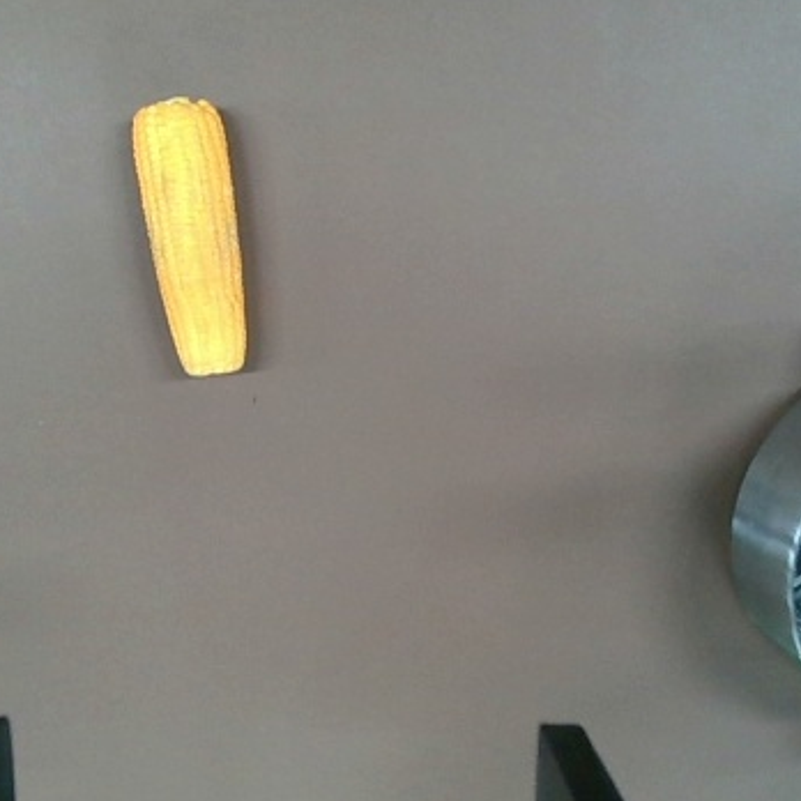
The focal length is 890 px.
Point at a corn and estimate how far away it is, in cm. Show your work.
Position in the image: (180, 146)
Opposite edges: (174, 100), (210, 374)
Size in the image = √((210 - 174)² + (374 - 100)²) = 276 px
Actual size ≈ 15.3 cm
Depth = focal length · actual size / size in the image = 890 · 15.3 / 276 = 49.3 cm
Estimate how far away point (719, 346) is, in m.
0.56
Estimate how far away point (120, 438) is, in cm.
56.3
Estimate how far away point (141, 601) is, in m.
0.59
